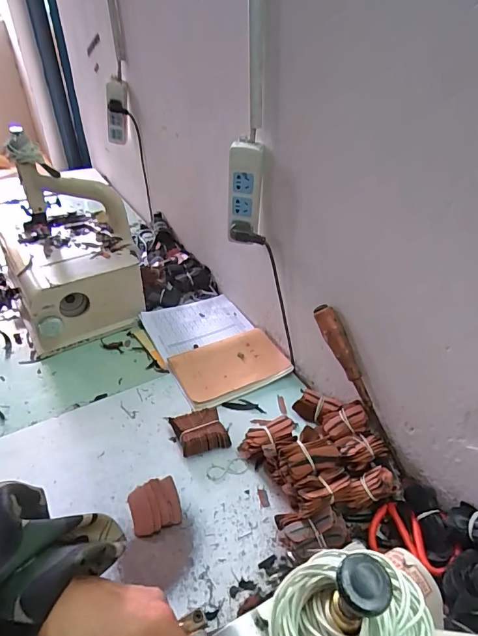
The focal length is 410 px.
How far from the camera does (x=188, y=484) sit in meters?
0.601

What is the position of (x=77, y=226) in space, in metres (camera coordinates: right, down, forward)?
(-0.372, -0.211, 0.937)

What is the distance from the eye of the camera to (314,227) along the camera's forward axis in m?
0.680

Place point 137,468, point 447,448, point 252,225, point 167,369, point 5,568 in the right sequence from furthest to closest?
point 167,369 → point 252,225 → point 137,468 → point 447,448 → point 5,568

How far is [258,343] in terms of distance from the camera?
819 millimetres

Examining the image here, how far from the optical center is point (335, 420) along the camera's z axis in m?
0.630

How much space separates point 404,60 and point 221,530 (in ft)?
1.995

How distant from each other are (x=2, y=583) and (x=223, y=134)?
2.973 ft

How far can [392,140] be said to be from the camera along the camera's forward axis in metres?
0.540

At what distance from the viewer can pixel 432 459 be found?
21.67 inches

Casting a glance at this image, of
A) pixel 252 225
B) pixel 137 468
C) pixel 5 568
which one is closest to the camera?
pixel 5 568

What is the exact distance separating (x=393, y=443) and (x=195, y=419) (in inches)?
12.10

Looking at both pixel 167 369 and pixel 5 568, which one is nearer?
pixel 5 568

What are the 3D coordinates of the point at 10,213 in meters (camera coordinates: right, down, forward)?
(-0.713, -0.325, 1.267)

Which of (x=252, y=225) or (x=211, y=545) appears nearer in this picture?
(x=211, y=545)

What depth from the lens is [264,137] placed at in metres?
0.651

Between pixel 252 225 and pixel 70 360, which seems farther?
pixel 70 360

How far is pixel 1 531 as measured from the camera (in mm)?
275

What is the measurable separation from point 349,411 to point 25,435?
1.703 ft

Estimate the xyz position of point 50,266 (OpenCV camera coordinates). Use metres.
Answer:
(-0.378, -0.102, 0.816)

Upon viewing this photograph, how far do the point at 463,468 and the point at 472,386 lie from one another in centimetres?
12.5

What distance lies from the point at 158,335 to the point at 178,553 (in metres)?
0.433

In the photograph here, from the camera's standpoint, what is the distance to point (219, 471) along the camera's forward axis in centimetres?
61.8
